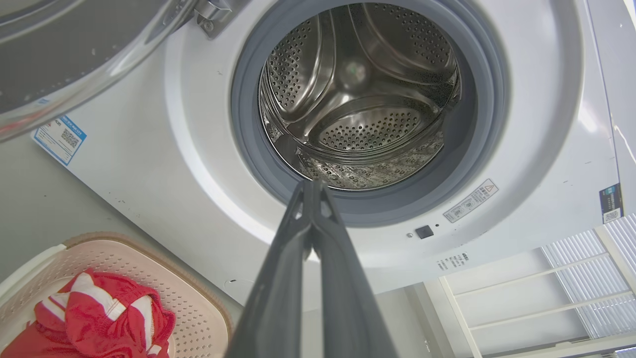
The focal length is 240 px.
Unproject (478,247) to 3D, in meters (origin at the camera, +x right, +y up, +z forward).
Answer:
(0.246, -0.106, 0.378)

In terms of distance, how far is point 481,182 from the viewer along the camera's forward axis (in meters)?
0.337

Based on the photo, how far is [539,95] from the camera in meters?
0.265

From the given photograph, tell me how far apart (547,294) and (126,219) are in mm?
2650

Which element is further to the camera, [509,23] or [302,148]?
[302,148]

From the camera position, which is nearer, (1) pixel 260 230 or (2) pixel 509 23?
(2) pixel 509 23

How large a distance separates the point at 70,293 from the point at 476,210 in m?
0.584

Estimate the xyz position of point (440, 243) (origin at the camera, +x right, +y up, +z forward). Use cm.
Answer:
(19.7, -10.4, 40.0)

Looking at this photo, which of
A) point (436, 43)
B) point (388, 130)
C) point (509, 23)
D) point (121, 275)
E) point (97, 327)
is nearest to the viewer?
point (509, 23)

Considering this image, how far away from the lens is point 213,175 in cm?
39.5

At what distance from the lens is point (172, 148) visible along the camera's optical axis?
35.5 cm

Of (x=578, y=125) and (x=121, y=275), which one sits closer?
(x=578, y=125)

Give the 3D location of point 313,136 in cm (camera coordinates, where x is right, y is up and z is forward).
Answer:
(-1.4, 13.0, 75.3)

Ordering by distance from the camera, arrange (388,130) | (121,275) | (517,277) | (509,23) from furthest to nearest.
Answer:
(517,277) > (388,130) > (121,275) > (509,23)

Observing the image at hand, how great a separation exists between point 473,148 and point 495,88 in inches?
2.97

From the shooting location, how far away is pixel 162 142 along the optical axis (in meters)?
0.352

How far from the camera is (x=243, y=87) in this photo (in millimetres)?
312

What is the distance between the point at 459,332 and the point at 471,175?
7.063ft

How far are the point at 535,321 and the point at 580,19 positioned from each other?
252.6 centimetres

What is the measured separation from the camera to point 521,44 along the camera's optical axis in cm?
24.2

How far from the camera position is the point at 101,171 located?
407 mm

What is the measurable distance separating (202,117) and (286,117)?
403 mm

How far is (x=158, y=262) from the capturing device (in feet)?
1.231
